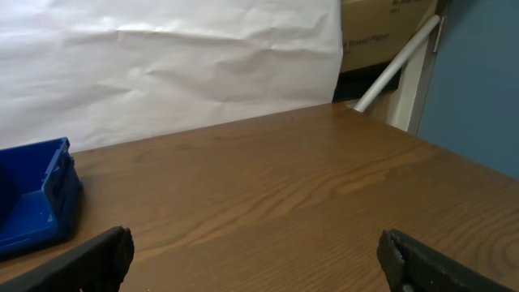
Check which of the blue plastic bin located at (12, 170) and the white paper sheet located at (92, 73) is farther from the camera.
white paper sheet
